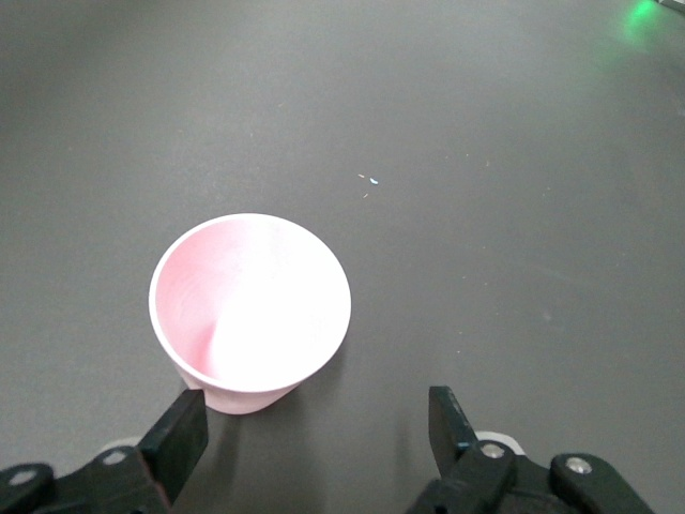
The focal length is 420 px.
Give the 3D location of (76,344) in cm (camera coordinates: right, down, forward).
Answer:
(-13.4, 4.1, 20.5)

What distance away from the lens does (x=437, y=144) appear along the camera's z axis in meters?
0.38

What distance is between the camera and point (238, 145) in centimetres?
30.7

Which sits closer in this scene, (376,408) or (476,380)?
(376,408)

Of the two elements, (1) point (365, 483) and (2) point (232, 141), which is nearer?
(1) point (365, 483)

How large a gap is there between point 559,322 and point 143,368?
0.904ft

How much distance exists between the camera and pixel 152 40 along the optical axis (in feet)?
1.13

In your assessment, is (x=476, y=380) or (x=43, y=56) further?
(x=43, y=56)

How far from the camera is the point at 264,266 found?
0.656ft

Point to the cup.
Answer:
(248, 310)

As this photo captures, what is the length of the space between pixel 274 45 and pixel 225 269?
28.3 cm

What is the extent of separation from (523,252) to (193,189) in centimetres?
25.5

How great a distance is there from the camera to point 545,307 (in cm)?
30.7

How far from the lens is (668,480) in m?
0.26

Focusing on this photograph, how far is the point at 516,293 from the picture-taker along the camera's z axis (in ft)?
1.01

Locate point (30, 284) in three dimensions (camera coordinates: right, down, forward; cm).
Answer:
(-16.4, 1.2, 21.4)

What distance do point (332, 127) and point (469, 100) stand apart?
175mm

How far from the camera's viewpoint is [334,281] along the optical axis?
0.18m
